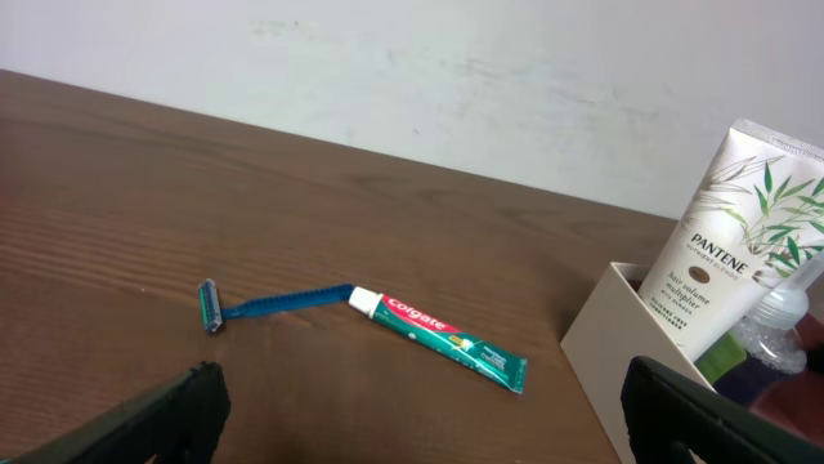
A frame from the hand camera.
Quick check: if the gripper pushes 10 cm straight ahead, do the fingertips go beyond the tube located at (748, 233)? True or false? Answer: false
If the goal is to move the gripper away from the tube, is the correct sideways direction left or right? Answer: left
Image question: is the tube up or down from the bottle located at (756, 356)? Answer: up
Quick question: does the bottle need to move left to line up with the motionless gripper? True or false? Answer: true
